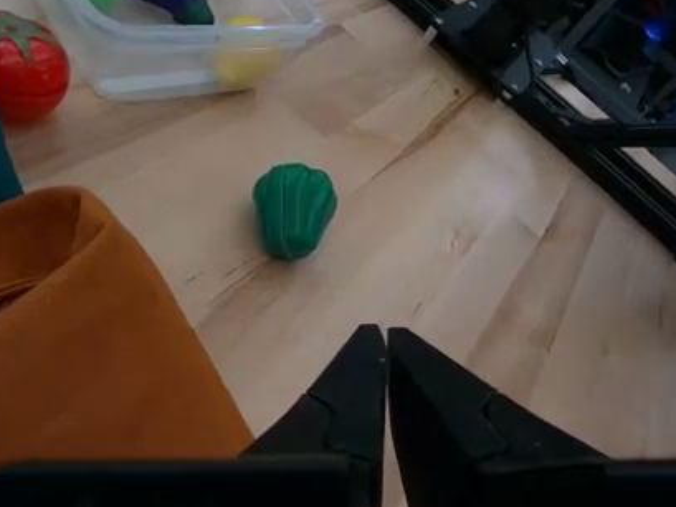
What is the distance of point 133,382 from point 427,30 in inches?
20.94

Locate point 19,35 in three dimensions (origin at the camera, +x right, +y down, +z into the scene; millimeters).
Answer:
(-159, -108, 265)

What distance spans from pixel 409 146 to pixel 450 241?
98 mm

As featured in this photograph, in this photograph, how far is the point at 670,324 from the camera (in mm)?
490

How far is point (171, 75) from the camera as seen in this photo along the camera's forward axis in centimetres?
33.7

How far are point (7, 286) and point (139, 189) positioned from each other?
0.409 ft

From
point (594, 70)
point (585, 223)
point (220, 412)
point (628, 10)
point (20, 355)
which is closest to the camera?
point (20, 355)

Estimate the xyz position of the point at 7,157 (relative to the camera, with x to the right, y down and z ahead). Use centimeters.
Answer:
(-14.7, -4.3, 23.7)

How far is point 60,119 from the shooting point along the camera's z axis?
305 millimetres

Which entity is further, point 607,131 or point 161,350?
point 607,131

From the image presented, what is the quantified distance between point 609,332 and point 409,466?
0.414 meters

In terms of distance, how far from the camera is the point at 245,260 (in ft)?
1.016

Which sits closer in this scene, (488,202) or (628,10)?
(488,202)

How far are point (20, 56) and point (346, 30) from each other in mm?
329

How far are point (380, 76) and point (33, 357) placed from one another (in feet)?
1.361

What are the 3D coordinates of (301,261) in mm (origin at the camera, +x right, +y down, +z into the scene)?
(-22, 5, 329)

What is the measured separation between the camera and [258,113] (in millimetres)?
389

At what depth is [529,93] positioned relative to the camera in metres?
0.579

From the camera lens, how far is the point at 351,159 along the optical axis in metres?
0.409

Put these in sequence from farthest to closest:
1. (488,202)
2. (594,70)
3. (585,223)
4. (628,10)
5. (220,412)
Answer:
(628,10), (594,70), (585,223), (488,202), (220,412)

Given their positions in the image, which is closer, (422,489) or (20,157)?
(422,489)

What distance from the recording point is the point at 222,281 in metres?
0.294

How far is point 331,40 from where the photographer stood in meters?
0.497
